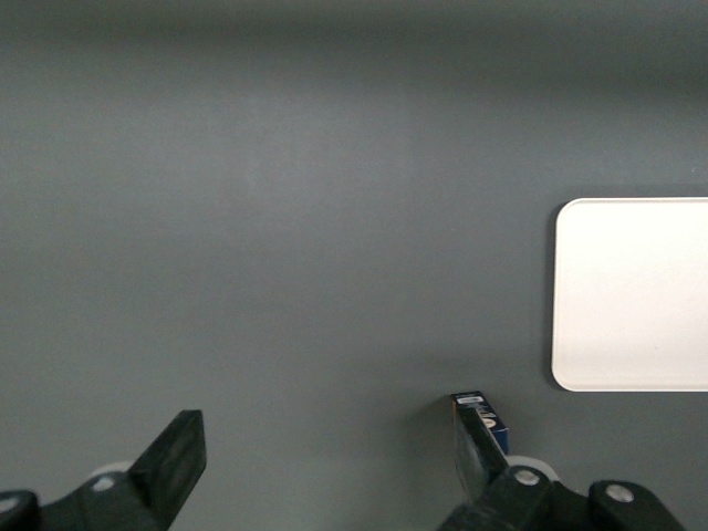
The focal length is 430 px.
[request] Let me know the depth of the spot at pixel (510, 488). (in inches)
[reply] 3.9 in
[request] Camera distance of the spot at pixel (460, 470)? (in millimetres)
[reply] 139 mm
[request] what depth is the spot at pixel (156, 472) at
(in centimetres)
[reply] 11.6 cm
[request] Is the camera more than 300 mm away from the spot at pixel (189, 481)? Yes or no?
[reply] no
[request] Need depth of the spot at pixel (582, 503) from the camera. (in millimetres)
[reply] 99 mm
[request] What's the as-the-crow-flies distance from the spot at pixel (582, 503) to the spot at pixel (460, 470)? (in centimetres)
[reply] 4.5 cm
